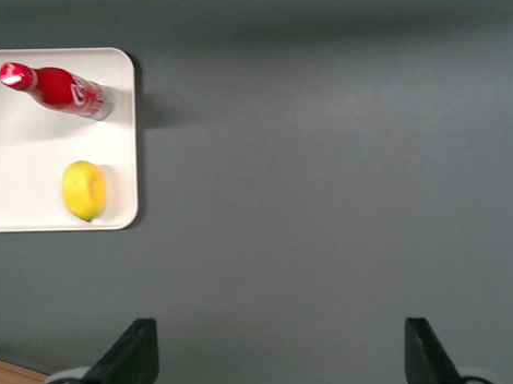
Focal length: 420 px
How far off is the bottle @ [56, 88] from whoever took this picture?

49.8 centimetres

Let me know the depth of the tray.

61.0 centimetres

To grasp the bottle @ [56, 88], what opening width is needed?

5.0 centimetres

